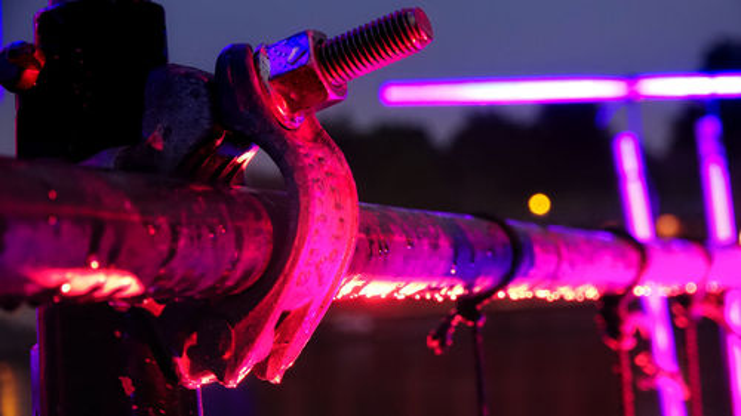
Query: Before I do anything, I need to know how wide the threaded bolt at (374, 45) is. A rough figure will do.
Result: 14 mm
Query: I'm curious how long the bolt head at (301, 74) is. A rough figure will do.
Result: 25 mm
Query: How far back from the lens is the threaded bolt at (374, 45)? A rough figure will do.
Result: 405 mm
